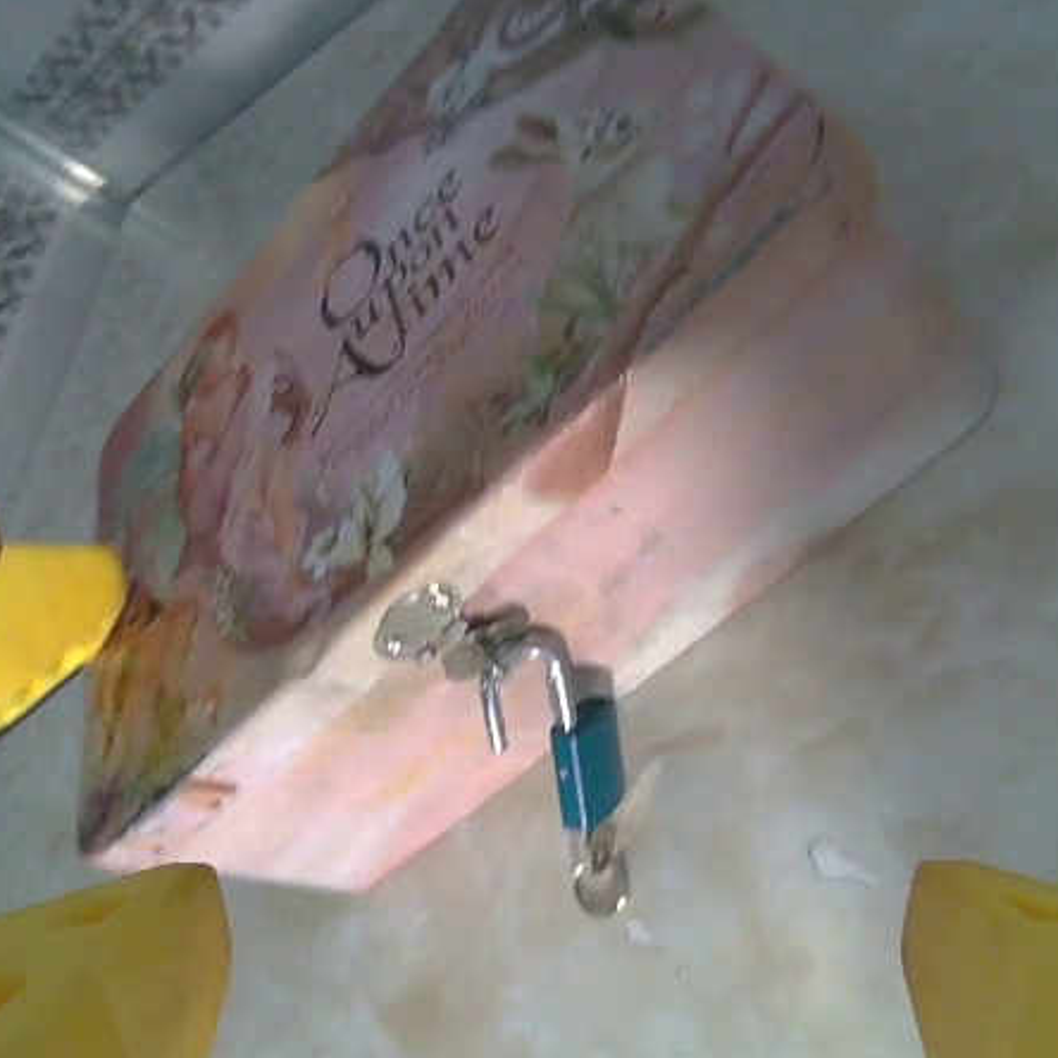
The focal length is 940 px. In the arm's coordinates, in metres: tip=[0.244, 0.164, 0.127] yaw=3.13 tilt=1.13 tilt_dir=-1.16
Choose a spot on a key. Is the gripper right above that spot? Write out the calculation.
Key: pixel (604, 880)
Spot straight below the gripper: (988, 988)
Error right in the picture ≈ -0.088 m
Error up in the picture ≈ 0.031 m
Picture right, in the arm's axes = (cos(yaw), sin(yaw)) = (cos(3.13), sin(3.13)) = (-1.000, 0.012)
Picture up, in the arm's axes = (-sin(yaw), cos(yaw)) = (-0.012, -1.000)
Move = error right × picture right + error up × picture up = -0.088 × (-1.000, 0.012) + 0.031 × (-0.012, -1.000) = (0.088, -0.032) m
Target = tip + move = (0.244, 0.164) + (0.088, -0.032) = (0.332, 0.132) m
Distance to move = √(0.088² + (-0.032)²) = 0.094 m
Lined up (within 0.02 m)? 0.094 ≥ 0.02, so no
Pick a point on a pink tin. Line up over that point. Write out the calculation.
Pink tin: pixel (608, 284)
Spot straight below the gripper: (988, 988)
Error right in the picture ≈ -0.014 m
Error up in the picture ≈ 0.121 m
Picture right, in the arm's axes = (cos(yaw), sin(yaw)) = (cos(3.13), sin(3.13)) = (-1.000, 0.012)
Picture up, in the arm's axes = (-sin(yaw), cos(yaw)) = (-0.012, -1.000)
Move = error right × picture right + error up × picture up = -0.014 × (-1.000, 0.012) + 0.121 × (-0.012, -1.000) = (0.013, -0.121) m
Target = tip + move = (0.244, 0.164) + (0.013, -0.121) = (0.257, 0.043) m
Distance to move = √(0.013² + (-0.121)²) = 0.122 m
Already lined up (within 0.02 m)? 0.122 ≥ 0.02, so no
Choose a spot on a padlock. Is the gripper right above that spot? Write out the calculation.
Padlock: pixel (587, 766)
Spot straight below the gripper: (988, 988)
Error right in the picture ≈ -0.073 m
Error up in the picture ≈ 0.051 m
Picture right, in the arm's axes = (cos(yaw), sin(yaw)) = (cos(3.13), sin(3.13)) = (-1.000, 0.012)
Picture up, in the arm's axes = (-sin(yaw), cos(yaw)) = (-0.012, -1.000)
Move = error right × picture right + error up × picture up = -0.073 × (-1.000, 0.012) + 0.051 × (-0.012, -1.000) = (0.072, -0.052) m
Target = tip + move = (0.244, 0.164) + (0.072, -0.052) = (0.316, 0.112) m
Distance to move = √(0.072² + (-0.052)²) = 0.089 m
Lined up (within 0.02 m)? 0.089 ≥ 0.02, so no
